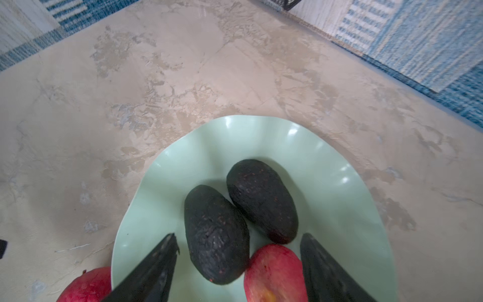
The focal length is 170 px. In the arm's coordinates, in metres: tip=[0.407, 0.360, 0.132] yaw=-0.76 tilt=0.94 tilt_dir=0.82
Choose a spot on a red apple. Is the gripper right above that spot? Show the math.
Red apple: at (274, 272)
Going straight down, the gripper lands at: (237, 243)
Error right in the image ~ 0.030 m
Error up in the image ~ -0.020 m
Image right, in the arm's axes = (cos(yaw), sin(yaw)) = (cos(-0.76), sin(-0.76)) = (0.725, -0.689)
Image up, in the arm's axes = (-sin(yaw), cos(yaw)) = (0.689, 0.725)
Move = error right * image right + error up * image up = 0.030 * (0.725, -0.689) + (-0.020) * (0.689, 0.725) = (0.008, -0.035) m
New position = tip + move = (0.407, 0.360) + (0.008, -0.035) = (0.415, 0.325) m
Distance to move = sqrt(0.008**2 + (-0.035)**2) = 0.036 m
Lined up (within 0.02 m)? 0.036 >= 0.02, so no
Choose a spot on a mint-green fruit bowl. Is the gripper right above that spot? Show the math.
Mint-green fruit bowl: at (260, 141)
Going straight down, the gripper lands at: (237, 243)
Error right in the image ~ 0.027 m
Error up in the image ~ 0.100 m
Image right, in the arm's axes = (cos(yaw), sin(yaw)) = (cos(-0.76), sin(-0.76)) = (0.725, -0.689)
Image up, in the arm's axes = (-sin(yaw), cos(yaw)) = (0.689, 0.725)
Move = error right * image right + error up * image up = 0.027 * (0.725, -0.689) + 0.100 * (0.689, 0.725) = (0.088, 0.054) m
New position = tip + move = (0.407, 0.360) + (0.088, 0.054) = (0.495, 0.414) m
Distance to move = sqrt(0.088**2 + 0.054**2) = 0.103 m
Lined up (within 0.02 m)? 0.103 >= 0.02, so no
